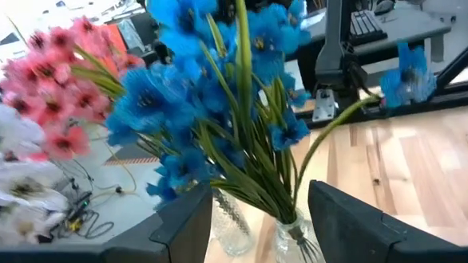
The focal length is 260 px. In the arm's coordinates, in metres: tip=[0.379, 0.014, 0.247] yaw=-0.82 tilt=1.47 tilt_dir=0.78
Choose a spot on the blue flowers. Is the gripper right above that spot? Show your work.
Blue flowers: pixel (219, 95)
Going straight down, the gripper lands: below the image
Error right in the image: about -0.010 m
Error up in the image: about 0.058 m
Image right, in the arm's axes = (cos(yaw), sin(yaw)) = (cos(-0.82), sin(-0.82)) = (0.682, -0.731)
Image up, in the arm's axes = (-sin(yaw), cos(yaw)) = (0.731, 0.682)
Move = error right * image right + error up * image up = -0.010 * (0.682, -0.731) + 0.058 * (0.731, 0.682) = (0.036, 0.047) m
New position = tip + move = (0.379, 0.014) + (0.036, 0.047) = (0.415, 0.061) m
Distance to move = sqrt(0.036^2 + 0.047^2) = 0.059 m
Lined up (within 0.02 m)? 0.059 >= 0.02, so no
